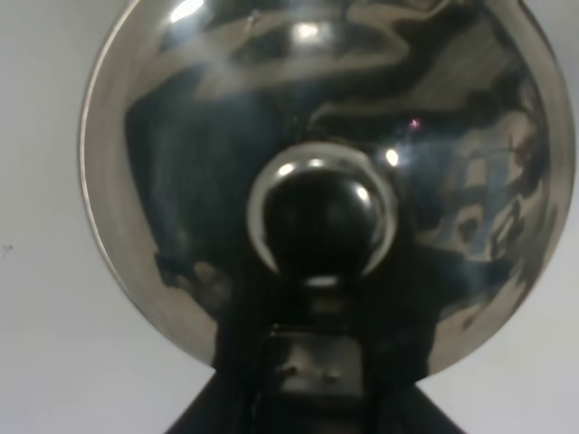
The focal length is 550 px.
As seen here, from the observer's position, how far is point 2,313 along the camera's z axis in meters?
0.276

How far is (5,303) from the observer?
0.902ft

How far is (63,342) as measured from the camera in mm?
281

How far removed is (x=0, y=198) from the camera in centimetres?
26.5

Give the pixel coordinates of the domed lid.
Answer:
(180, 135)

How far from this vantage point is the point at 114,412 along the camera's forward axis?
0.948 feet
